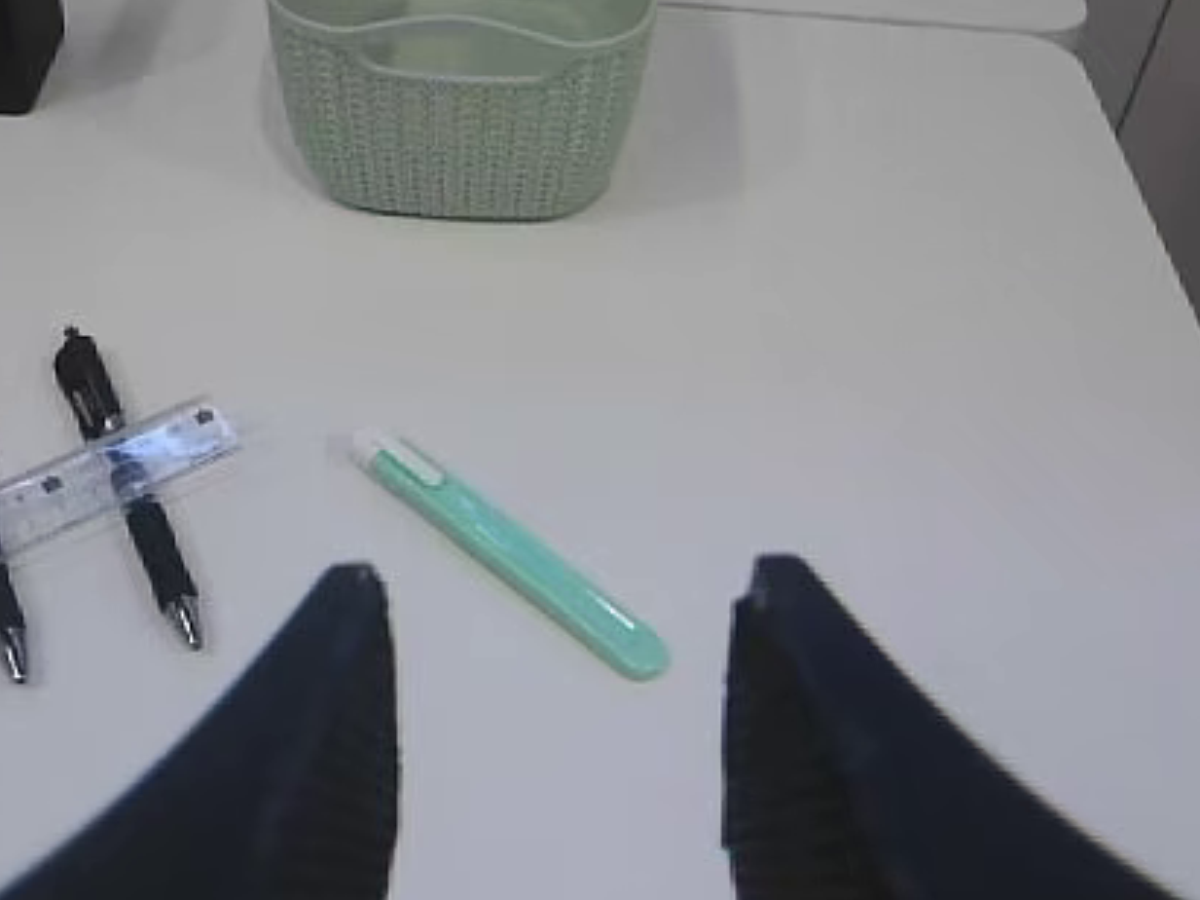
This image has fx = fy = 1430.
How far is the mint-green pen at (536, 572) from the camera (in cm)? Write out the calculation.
Actual size ≈ 12.7 cm
Edge pixels: (360, 434), (661, 670)
Size in the image = √((661 - 360)² + (670 - 434)²) = 382 px
Distance = focal length · actual size / size in the image = 1430 · 12.7 / 382 = 47.5 cm
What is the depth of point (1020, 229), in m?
0.608
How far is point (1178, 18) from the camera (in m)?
1.425
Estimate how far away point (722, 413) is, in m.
0.513
